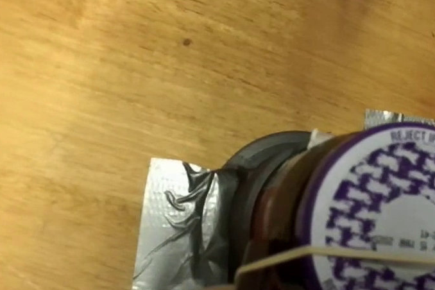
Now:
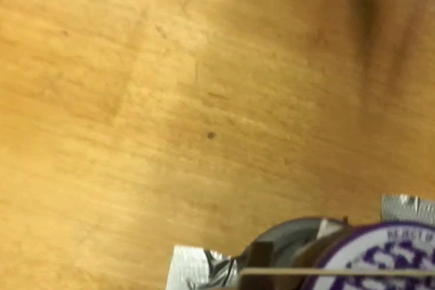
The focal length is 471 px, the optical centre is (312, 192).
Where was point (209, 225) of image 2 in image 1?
[188, 137]
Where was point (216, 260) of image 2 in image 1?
[196, 172]
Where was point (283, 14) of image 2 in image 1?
out of view
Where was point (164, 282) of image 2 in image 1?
[142, 195]
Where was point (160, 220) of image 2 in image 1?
[135, 131]
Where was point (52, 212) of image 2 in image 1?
[16, 119]
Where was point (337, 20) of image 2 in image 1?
out of view
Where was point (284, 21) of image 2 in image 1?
out of view
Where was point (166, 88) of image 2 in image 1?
out of view
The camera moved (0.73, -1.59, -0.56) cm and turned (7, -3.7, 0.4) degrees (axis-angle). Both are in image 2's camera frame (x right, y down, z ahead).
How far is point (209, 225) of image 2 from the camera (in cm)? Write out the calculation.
Same point in image 1: (188, 137)
Lens distortion: small
With the camera's turn undone = (188, 137) rotated by (-7, 3.7, -0.4) degrees = (221, 196)
Parallax in y = 196 - 225 = -29 px
Pixels from centre = 196 - 192 = 4 px
Depth = (focal length × move down - pixels from centre × move ahead) / parallax = (471 × (-1.59) - 4 × (-0.56)) / (-29) = (-748.89 - (-2.24)) / (-29) = -746.65 / (-29) = 25.7 cm
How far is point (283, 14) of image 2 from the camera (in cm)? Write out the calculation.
Same point in image 1: out of view, so can't triangulate
Estimated depth ≈ 29.0 cm
